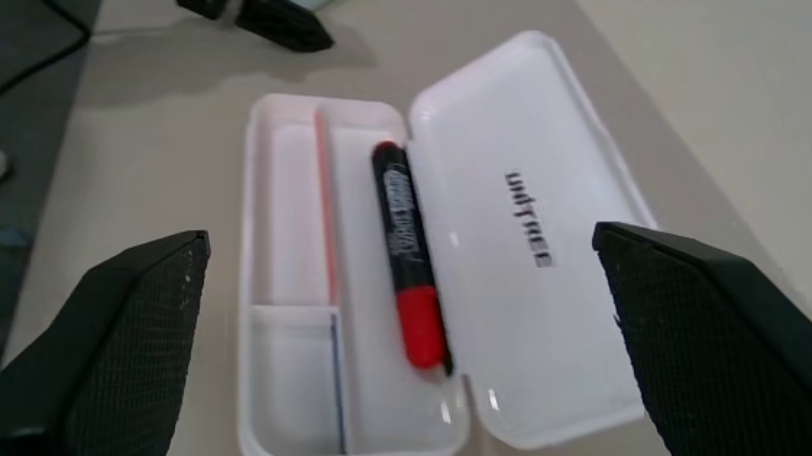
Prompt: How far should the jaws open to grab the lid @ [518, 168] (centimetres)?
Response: ~9.5 centimetres

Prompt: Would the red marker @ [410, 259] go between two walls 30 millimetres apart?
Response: yes

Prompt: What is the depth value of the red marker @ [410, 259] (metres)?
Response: ~0.256 metres

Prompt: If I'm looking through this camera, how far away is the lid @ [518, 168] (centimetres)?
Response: ~26.7 centimetres

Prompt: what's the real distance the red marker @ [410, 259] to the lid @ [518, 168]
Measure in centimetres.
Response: ~6.7 centimetres

